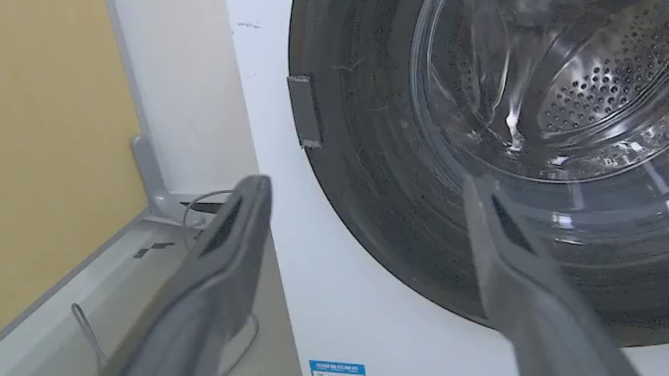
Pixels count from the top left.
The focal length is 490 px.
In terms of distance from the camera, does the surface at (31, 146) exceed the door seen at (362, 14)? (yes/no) Yes.
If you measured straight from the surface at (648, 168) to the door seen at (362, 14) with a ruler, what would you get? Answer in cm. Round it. 30 centimeters.
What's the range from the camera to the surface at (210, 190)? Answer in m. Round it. 1.21 meters.
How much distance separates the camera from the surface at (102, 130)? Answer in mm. 1022 millimeters.
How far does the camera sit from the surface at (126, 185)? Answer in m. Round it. 1.11 meters.
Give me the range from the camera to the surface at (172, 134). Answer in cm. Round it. 115 centimeters.
